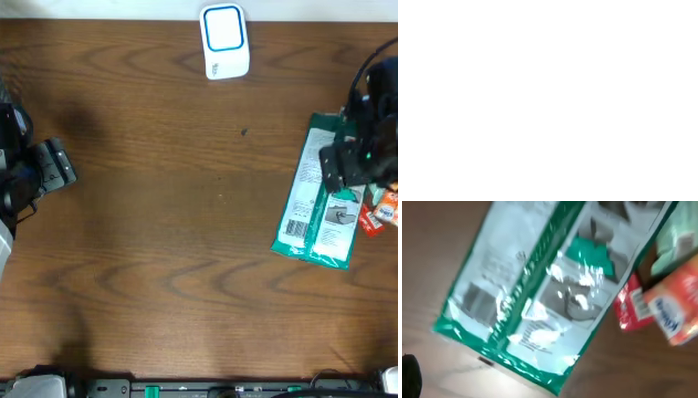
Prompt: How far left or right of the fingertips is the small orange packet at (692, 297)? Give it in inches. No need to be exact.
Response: 4 inches right.

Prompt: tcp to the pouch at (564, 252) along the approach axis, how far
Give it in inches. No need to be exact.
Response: 6 inches.

